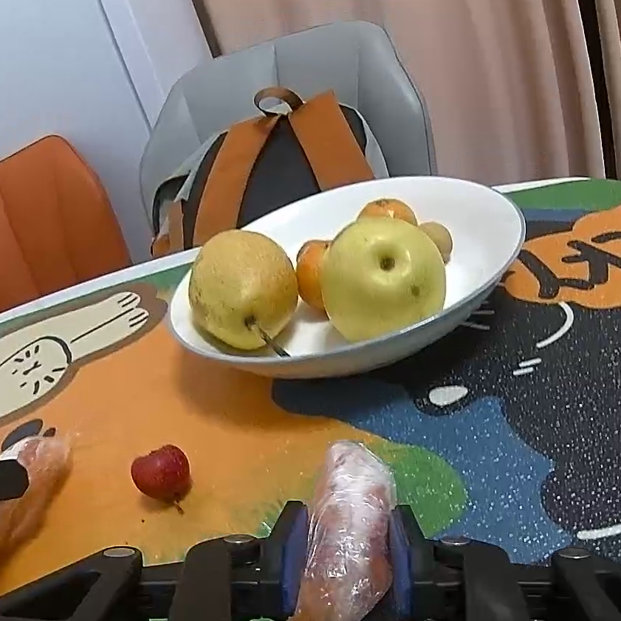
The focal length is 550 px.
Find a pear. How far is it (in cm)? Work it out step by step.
Pixel: (244, 286)
Edges: (215, 338), (270, 239)
Apparent size = sqrt((270 - 215)**2 + (338 - 239)**2) = 113 px
Actual size ~ 5.9 cm
Depth = focal length * actual size / apparent size = 550 * 5.9 / 113 = 28.7 cm
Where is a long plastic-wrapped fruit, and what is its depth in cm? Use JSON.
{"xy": [345, 573], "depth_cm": 13.1}
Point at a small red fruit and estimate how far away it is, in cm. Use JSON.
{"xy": [161, 476], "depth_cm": 22.8}
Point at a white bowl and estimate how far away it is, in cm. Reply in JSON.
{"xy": [485, 223], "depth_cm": 30.3}
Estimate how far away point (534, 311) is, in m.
0.28
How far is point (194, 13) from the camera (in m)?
1.16
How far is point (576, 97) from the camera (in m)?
1.23
